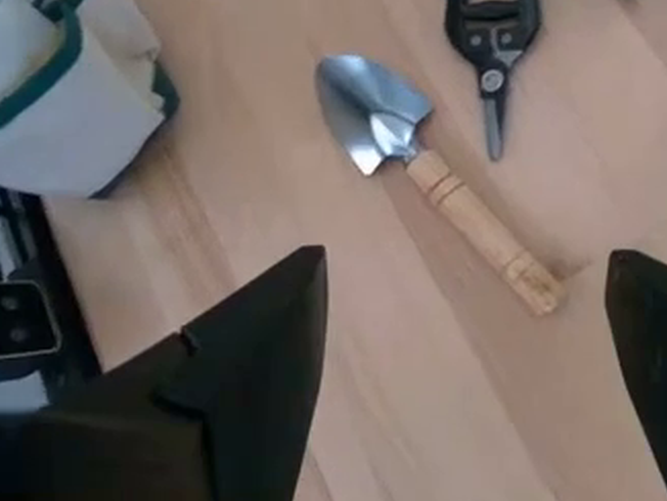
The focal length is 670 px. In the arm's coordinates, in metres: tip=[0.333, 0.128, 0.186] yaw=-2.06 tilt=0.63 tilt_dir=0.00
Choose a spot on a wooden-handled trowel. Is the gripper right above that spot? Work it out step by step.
Wooden-handled trowel: at (377, 109)
Spot straight below the gripper: (581, 287)
Gap right in the image ~ -0.095 m
Gap up in the image ~ 0.087 m
Image right, in the arm's axes = (cos(yaw), sin(yaw)) = (cos(-2.06), sin(-2.06)) = (-0.470, -0.883)
Image up, in the arm's axes = (-sin(yaw), cos(yaw)) = (0.883, -0.470)
Move = gap right * image right + gap up * image up = -0.095 * (-0.470, -0.883) + 0.087 * (0.883, -0.470) = (0.121, 0.043) m
New position = tip + move = (0.333, 0.128) + (0.121, 0.043) = (0.454, 0.171) m
Length of the move = sqrt(0.121**2 + 0.043**2) = 0.128 m
Lined up (within 0.02 m)? 0.128 >= 0.02, so no
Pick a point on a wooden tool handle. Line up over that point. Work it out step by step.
Wooden tool handle: at (445, 189)
Spot straight below the gripper: (581, 287)
Gap right in the image ~ -0.059 m
Gap up in the image ~ 0.045 m
Image right, in the arm's axes = (cos(yaw), sin(yaw)) = (cos(-2.06), sin(-2.06)) = (-0.470, -0.883)
Image up, in the arm's axes = (-sin(yaw), cos(yaw)) = (0.883, -0.470)
Move = gap right * image right + gap up * image up = -0.059 * (-0.470, -0.883) + 0.045 * (0.883, -0.470) = (0.067, 0.031) m
New position = tip + move = (0.333, 0.128) + (0.067, 0.031) = (0.400, 0.159) m
Length of the move = sqrt(0.067**2 + 0.031**2) = 0.074 m
Already lined up (within 0.02 m)? 0.074 >= 0.02, so no
